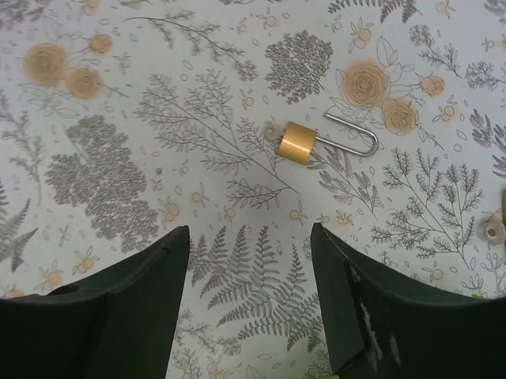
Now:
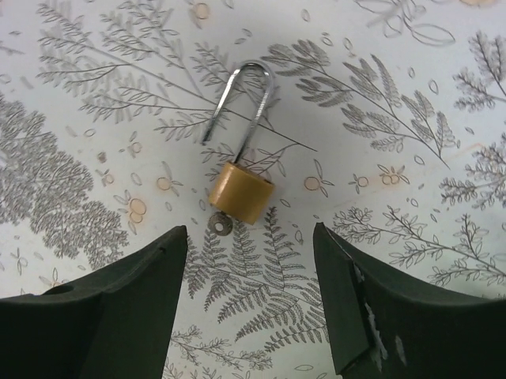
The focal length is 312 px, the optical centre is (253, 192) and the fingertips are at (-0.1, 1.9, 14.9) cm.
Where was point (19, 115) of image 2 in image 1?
[110, 133]
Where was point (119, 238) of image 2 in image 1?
[152, 230]
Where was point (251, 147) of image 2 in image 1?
[261, 184]
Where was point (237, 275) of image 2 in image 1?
[231, 271]
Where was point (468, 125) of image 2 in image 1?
[389, 196]
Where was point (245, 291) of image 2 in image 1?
[234, 285]
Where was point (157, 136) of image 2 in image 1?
[201, 165]
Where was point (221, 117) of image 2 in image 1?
[246, 162]
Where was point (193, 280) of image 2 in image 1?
[197, 271]
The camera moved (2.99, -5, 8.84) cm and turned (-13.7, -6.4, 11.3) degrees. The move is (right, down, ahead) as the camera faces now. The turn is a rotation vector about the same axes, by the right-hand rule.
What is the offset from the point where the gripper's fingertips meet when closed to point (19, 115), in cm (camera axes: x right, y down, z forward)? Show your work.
Same point in image 1: (110, 133)
Lens distortion: small
With the camera's turn undone = (110, 133) rotated by (13.7, 6.4, -11.3) degrees = (126, 83)
Disparity in x = 126 − 19 = 107 px
Pixels from centre = 126 − 253 = -127 px
Depth = (focal length × move right − pixels from centre × move ahead) ÷ disparity = (312 × 2.99 − (-127) × 8.84) ÷ 107 = (932.88 − (-1122.68)) ÷ 107 = 2055.56 ÷ 107 = 19.2 cm
Right of the camera ≈ -14.6 cm
Down from the camera ≈ -4.8 cm
Offset = (right, down, depth) − fingertips = (-14.6, -4.8, 19.2) − (-0.1, 1.9, 14.9) = (-14.5, -6.7, 4.3) cm
If I closed now, would that point be between the fingertips? no
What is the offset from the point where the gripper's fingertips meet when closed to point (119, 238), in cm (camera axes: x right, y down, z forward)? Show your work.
Same point in image 1: (152, 230)
Lens distortion: small
With the camera's turn undone = (152, 230) rotated by (13.7, 6.4, -11.3) degrees = (192, 171)
Disparity in x = 192 − 119 = 73 px
Pixels from centre = 192 − 253 = -61 px
Depth = (focal length × move right − pixels from centre × move ahead) ÷ disparity = (312 × 2.99 − (-61) × 8.84) ÷ 73 = (932.88 − (-539.24)) ÷ 73 = 1472.12 ÷ 73 = 20.2 cm
Right of the camera = (x − centre x) × depth ÷ focal length = (119 − 253) × 20.2 ÷ 312 = -8.7 cm
Down from the camera = (y − centre y) × depth ÷ focal length = (238 − 192) × 20.2 ÷ 312 = 3.0 cm
Offset = (right, down, depth) − fingertips = (-8.7, 3.0, 20.2) − (-0.1, 1.9, 14.9) = (-8.6, 1.1, 5.3) cm
If I closed now, would that point be between the fingertips? no
